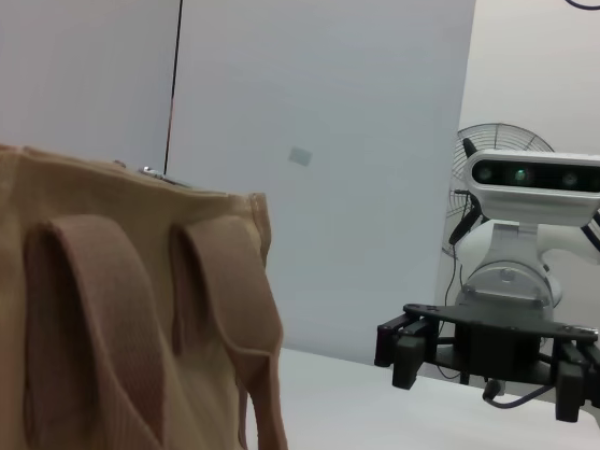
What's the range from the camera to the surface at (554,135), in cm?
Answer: 260.4 centimetres
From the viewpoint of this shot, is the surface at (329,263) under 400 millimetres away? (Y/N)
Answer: N
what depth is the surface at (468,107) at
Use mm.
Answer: 2674 millimetres
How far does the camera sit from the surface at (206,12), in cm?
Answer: 91.3 centimetres
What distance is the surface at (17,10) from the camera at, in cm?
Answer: 60.8 centimetres
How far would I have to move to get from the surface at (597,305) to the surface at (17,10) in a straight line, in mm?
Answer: 2500 millimetres
